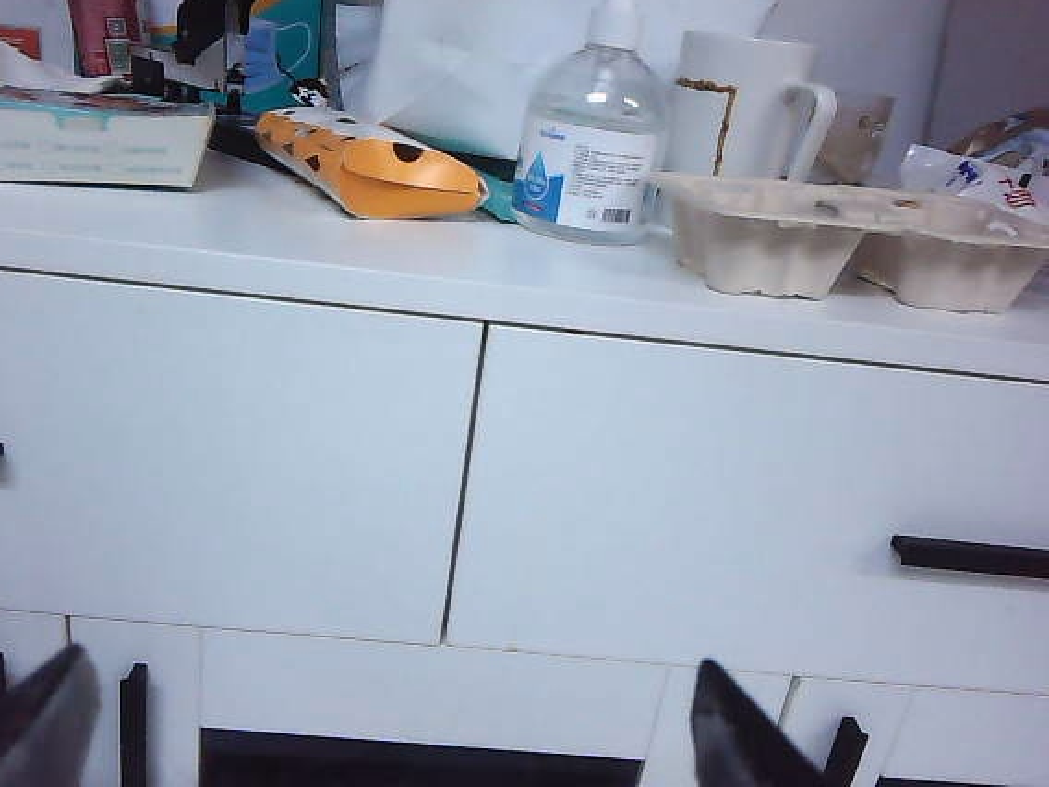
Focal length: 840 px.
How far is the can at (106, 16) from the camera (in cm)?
71.3
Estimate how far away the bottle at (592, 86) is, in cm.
48.2
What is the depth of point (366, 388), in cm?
41.1
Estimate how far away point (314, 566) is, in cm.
44.3
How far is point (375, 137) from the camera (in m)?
0.475
